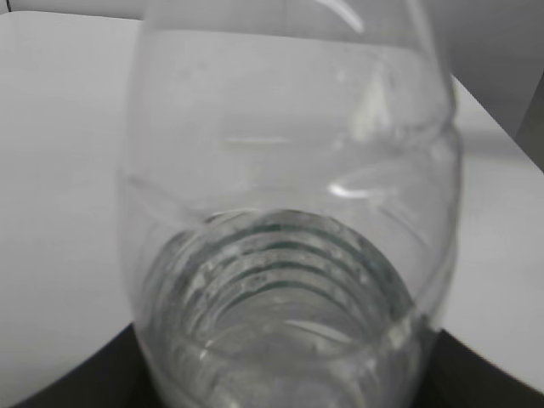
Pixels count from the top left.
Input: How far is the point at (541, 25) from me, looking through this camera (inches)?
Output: 21.7in.
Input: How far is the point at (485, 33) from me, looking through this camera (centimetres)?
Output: 56.3cm.
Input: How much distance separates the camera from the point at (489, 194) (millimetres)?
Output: 267mm.
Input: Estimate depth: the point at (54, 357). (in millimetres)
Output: 154mm.
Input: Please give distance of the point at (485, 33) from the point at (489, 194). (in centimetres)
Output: 39.2cm.
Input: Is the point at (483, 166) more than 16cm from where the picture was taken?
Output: Yes.
